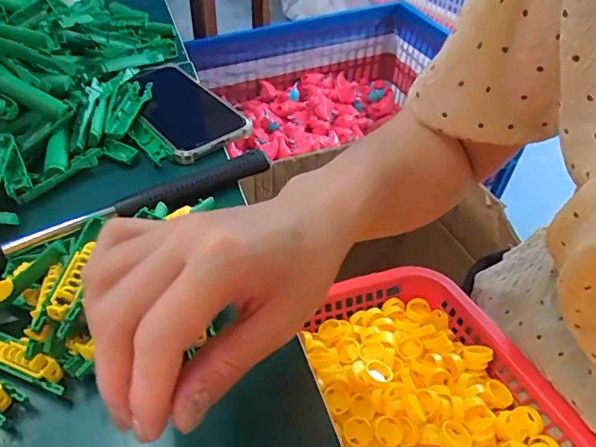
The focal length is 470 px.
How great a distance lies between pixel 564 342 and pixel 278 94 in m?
1.160

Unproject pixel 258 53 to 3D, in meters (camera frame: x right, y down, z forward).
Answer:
(-0.113, -0.469, 1.306)

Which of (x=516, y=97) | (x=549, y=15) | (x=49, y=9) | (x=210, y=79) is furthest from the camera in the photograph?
(x=210, y=79)

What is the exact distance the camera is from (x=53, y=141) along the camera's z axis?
385 millimetres

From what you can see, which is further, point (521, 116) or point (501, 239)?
point (501, 239)

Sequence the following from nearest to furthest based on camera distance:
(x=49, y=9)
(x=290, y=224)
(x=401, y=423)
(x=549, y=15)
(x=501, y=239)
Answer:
(x=290, y=224) → (x=549, y=15) → (x=401, y=423) → (x=49, y=9) → (x=501, y=239)

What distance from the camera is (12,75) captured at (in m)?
0.374

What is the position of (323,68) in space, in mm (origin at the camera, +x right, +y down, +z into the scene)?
(72, -463, 1428)

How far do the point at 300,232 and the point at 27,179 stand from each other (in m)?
0.258

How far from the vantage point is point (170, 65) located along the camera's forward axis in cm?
50.6

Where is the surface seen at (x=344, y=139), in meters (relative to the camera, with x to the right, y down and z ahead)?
(0.113, -0.210, 1.200)

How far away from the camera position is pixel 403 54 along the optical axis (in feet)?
4.896

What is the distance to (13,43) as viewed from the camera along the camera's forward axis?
14.88 inches

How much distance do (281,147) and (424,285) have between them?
30.88 inches

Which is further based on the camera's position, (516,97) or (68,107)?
(68,107)

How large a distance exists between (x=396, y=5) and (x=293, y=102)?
1.454ft

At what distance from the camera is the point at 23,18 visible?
405mm

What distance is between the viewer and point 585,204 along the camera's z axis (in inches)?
9.15

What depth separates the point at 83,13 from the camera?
496 millimetres

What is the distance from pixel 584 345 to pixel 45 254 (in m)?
0.326

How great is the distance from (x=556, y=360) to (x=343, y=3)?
7.507 ft

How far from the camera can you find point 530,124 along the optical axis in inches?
12.08

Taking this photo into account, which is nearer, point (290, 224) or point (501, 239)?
point (290, 224)
